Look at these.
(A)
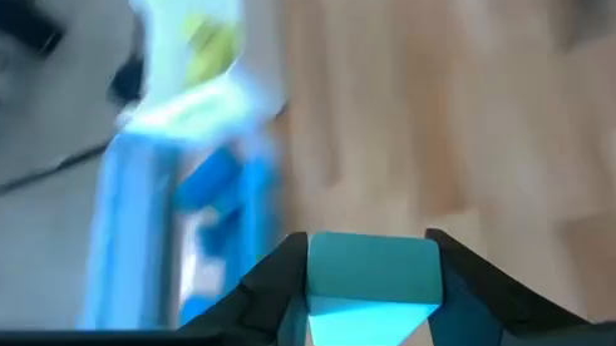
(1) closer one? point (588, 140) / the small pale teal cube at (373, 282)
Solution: small pale teal cube at (373, 282)
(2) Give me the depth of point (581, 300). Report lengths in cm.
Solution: 21.1
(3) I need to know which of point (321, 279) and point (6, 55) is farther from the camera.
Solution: point (6, 55)
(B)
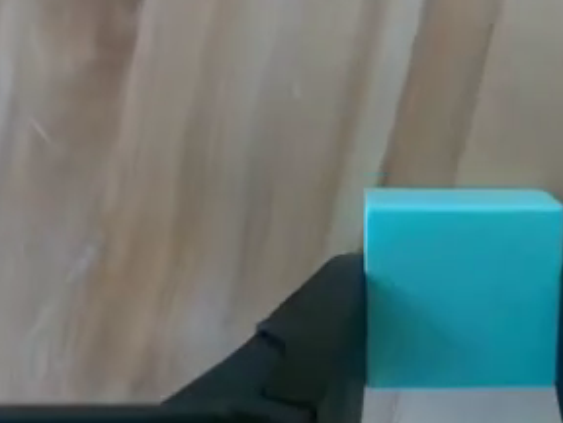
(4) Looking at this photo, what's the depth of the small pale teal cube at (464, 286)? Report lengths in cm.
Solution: 8.7
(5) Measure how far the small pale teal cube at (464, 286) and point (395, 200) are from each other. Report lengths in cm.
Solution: 1.6
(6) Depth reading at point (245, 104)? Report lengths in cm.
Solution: 9.7
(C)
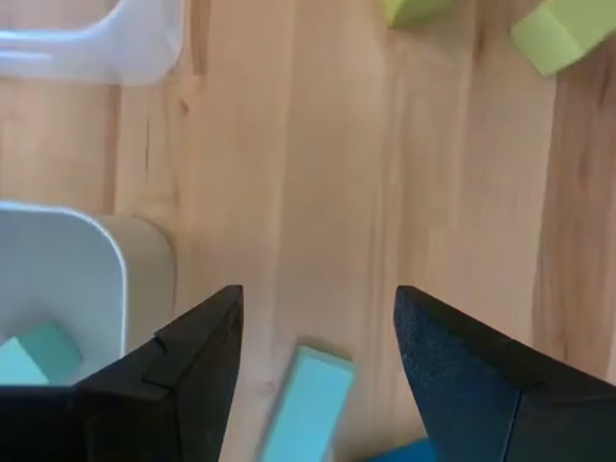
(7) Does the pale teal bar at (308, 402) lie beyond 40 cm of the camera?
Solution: No
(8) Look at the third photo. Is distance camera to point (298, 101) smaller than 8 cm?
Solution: No
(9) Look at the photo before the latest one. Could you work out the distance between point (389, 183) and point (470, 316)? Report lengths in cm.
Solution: 2.3
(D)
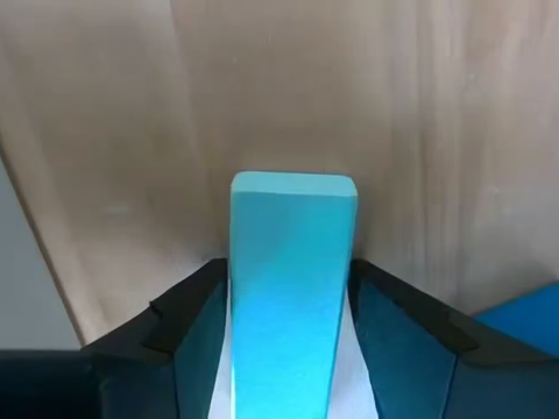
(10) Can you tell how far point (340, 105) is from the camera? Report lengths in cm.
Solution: 8.9
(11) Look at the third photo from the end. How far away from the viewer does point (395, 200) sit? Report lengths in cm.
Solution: 8.9
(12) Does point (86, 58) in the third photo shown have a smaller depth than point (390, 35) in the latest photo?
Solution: No
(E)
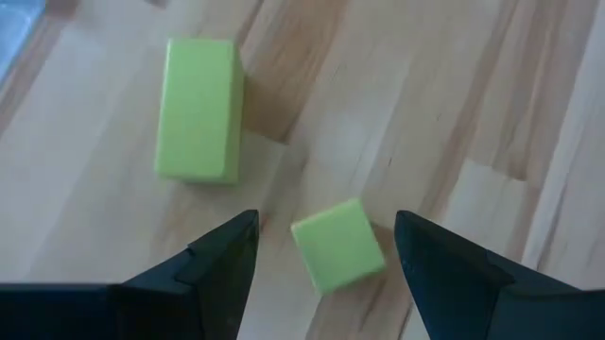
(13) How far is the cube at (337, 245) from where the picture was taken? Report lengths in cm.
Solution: 12.0
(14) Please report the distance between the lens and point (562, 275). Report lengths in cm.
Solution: 14.5
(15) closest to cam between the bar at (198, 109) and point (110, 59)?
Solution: bar at (198, 109)
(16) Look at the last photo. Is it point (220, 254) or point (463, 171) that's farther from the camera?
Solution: point (463, 171)
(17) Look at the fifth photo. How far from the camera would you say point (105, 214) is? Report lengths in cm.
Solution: 14.0
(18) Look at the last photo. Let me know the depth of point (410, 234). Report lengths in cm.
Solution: 9.5
